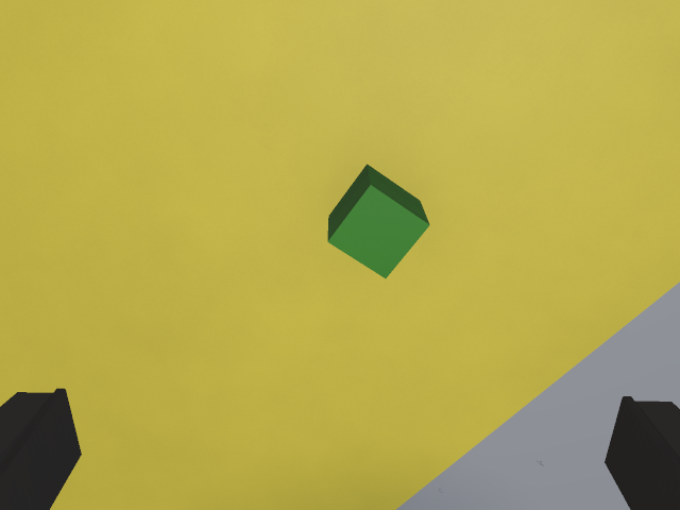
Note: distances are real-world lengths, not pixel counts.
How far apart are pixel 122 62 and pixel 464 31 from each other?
111 millimetres

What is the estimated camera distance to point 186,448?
252 mm

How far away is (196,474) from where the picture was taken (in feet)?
0.849

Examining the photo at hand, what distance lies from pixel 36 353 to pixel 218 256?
3.54 inches

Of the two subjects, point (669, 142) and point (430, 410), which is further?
point (430, 410)

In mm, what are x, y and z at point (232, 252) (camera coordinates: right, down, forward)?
(-41, -1, 212)

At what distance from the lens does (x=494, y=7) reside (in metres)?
0.176

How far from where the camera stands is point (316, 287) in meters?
0.218

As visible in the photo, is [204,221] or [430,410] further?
[430,410]

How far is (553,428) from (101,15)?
0.783ft

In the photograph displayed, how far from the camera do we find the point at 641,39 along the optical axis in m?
0.180

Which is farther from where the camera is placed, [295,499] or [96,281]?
[295,499]

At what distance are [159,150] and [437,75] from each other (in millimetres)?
98

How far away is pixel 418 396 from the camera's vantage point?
241 mm

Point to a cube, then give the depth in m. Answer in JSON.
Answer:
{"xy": [376, 222], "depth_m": 0.181}

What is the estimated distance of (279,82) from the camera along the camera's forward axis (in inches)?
7.31

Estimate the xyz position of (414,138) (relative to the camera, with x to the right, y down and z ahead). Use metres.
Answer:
(0.026, -0.040, 0.194)

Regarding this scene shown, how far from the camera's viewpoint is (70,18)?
0.177 meters
